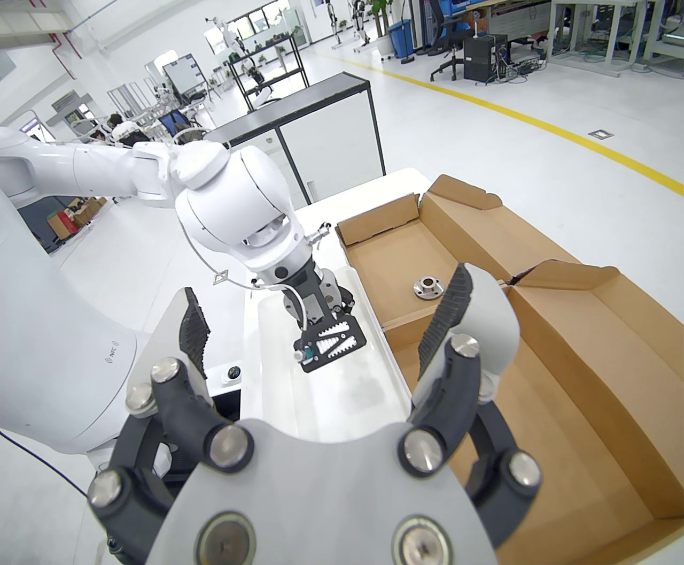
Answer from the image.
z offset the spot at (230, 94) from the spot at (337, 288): 4.78 metres.
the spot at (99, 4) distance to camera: 4.39 metres.
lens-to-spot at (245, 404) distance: 0.46 metres.
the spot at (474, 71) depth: 2.91 metres.
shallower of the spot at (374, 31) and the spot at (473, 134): The spot at (473, 134).
